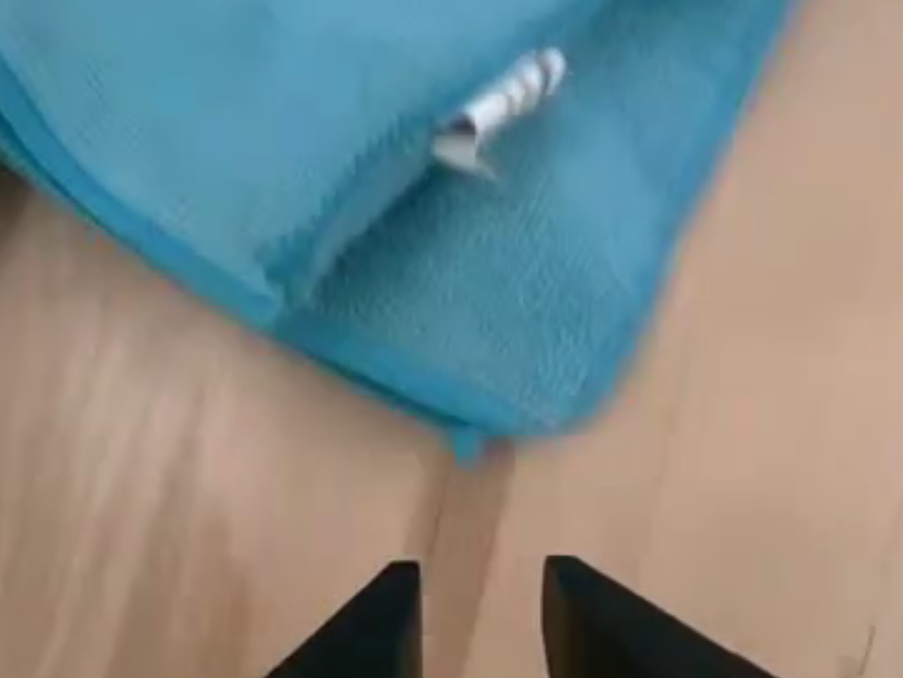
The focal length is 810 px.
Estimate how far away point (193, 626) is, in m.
0.149
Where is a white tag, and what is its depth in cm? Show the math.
Location: (501, 101)
Opposite edges: (456, 169), (537, 51)
Size in the image = √((537 - 456)² + (169 - 51)²) = 143 px
True size ≈ 2.5 cm
Depth = focal length × true size / size in the image = 810 × 2.5 / 143 = 14.2 cm
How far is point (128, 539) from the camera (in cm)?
15.0
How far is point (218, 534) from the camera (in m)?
0.150
